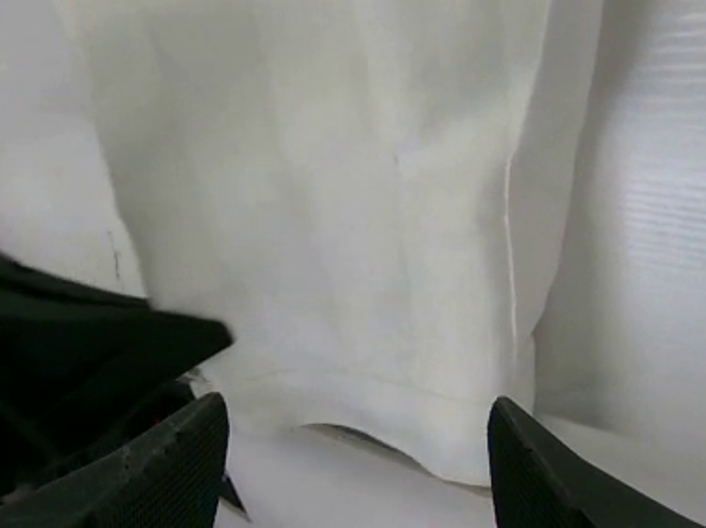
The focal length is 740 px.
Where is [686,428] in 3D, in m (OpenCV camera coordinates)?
(0.113, 0.056, 0.241)

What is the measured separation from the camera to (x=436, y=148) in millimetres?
227

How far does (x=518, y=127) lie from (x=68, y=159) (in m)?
0.367

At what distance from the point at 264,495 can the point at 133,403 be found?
231 mm

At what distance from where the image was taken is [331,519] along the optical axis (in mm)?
442

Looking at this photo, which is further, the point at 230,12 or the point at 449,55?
the point at 230,12

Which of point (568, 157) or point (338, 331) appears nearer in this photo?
point (568, 157)

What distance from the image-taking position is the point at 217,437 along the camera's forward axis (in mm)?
140

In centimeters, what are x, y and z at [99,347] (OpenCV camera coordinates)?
(-9.5, 3.2, 27.9)

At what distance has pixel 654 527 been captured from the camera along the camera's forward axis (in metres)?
0.080

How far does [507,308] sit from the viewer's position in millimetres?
231

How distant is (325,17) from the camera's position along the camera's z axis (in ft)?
0.777

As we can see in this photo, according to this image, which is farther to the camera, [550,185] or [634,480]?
[634,480]

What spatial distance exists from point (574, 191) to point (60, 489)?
0.185 metres

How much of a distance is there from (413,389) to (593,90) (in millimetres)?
124

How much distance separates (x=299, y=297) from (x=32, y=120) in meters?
0.302

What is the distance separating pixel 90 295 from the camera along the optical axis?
0.287 m

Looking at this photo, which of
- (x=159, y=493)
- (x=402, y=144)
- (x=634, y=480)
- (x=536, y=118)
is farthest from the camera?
(x=634, y=480)

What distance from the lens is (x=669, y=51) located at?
19.5 cm

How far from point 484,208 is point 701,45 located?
7.2cm

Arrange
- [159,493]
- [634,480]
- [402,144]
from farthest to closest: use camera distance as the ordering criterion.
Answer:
[634,480], [402,144], [159,493]

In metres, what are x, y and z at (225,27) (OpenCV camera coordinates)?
(-0.045, -0.083, 0.266)

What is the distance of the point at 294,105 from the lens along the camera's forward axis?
10.24 inches
